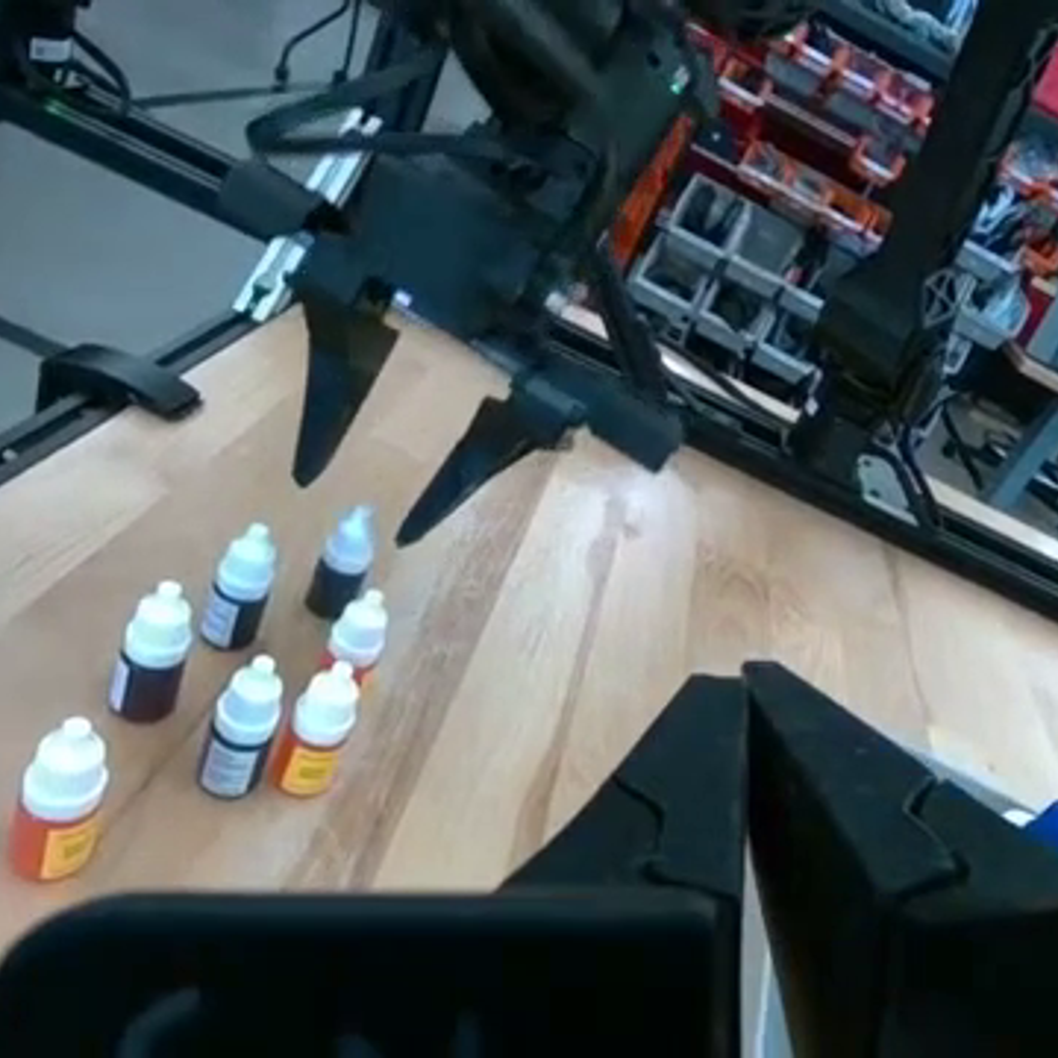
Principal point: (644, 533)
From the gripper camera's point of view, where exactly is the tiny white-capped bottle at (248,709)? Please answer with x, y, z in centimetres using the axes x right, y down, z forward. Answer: (-11.5, 5.0, 27.1)
